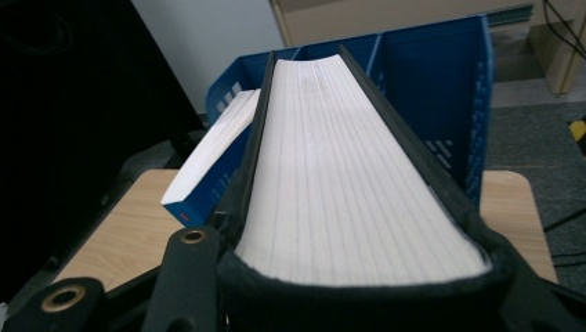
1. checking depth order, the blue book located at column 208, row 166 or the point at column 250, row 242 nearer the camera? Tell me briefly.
The point at column 250, row 242, it seems.
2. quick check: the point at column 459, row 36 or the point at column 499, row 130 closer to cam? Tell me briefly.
The closer one is the point at column 459, row 36.
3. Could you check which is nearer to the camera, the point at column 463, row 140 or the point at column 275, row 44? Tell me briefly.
the point at column 463, row 140
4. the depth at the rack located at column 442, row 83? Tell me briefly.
Looks like 292 millimetres.
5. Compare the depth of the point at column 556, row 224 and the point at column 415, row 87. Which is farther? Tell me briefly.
I think the point at column 556, row 224.
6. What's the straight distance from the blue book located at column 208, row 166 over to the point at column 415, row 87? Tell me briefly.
Just about 218 millimetres.
